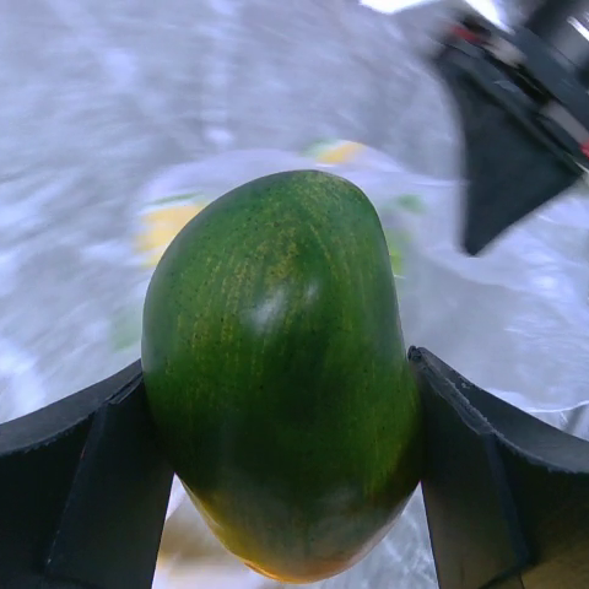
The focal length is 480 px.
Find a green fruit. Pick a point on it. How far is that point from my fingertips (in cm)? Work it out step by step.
Where the fingertips would meet: pixel (301, 354), depth ≈ 14.9 cm
Green fruit: pixel (280, 393), depth ≈ 9.1 cm
Forward = object depth − fingertip depth = 9.1 − 14.9 = -5.8 cm
Right of the fingertips ≈ -0.2 cm
Down from the fingertips ≈ 0.0 cm
Straight-line distance = √(forward² + right² + down²) = √((-5.8)² + (-0.2)² + 0.0²) = 5.8 cm
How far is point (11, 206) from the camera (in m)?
0.409
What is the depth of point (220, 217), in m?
0.099
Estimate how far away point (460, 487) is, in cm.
9.5
